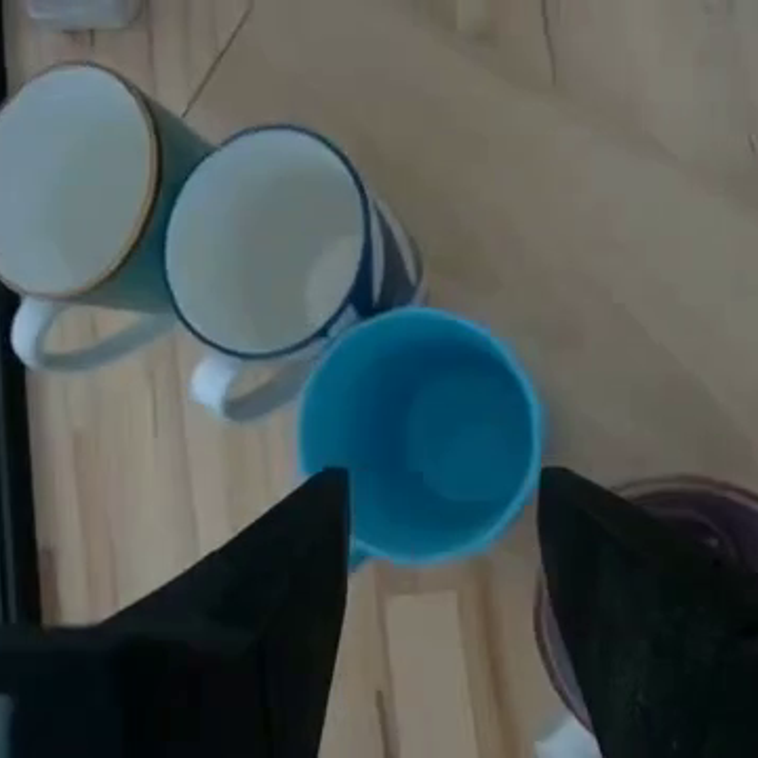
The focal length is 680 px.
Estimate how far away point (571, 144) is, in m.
0.316
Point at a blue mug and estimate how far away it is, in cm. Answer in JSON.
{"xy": [420, 401], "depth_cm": 32.0}
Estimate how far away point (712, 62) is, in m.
0.336
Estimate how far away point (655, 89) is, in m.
0.343
